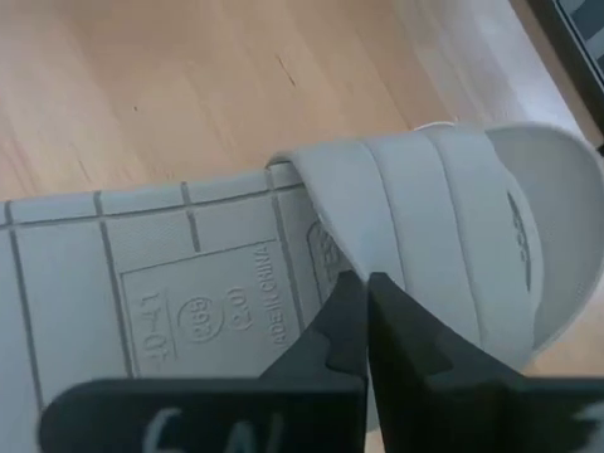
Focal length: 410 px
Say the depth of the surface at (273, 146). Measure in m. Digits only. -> 0.269
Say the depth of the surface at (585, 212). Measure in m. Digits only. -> 0.160
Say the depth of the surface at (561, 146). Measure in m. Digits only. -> 0.163
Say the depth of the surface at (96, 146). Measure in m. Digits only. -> 0.232
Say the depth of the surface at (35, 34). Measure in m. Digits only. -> 0.235
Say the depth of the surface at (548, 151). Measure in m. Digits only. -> 0.161
